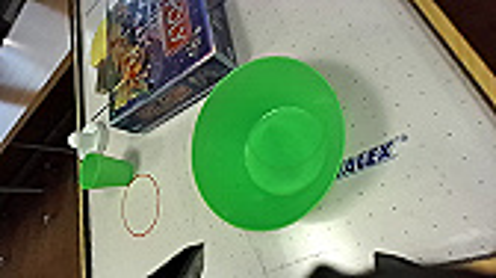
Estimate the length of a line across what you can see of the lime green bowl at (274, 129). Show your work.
Real size ≈ 20.0 cm
Endpoints: (230, 219), (307, 66)
Size in pixels = √((307 - 230)² + (219 - 66)²) = 171 px
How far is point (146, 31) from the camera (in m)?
0.48
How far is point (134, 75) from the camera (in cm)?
47.5
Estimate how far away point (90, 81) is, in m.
0.77
